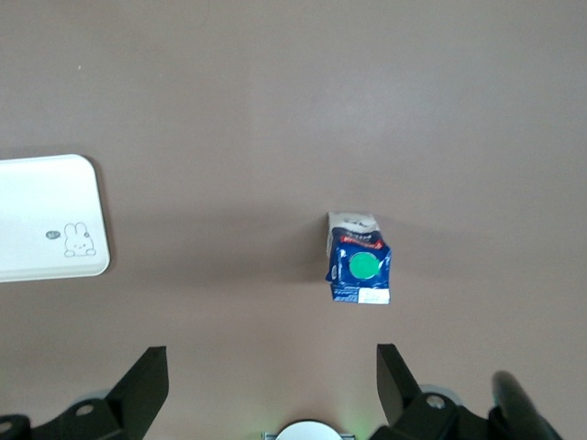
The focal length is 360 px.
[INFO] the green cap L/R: right
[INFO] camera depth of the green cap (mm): 429
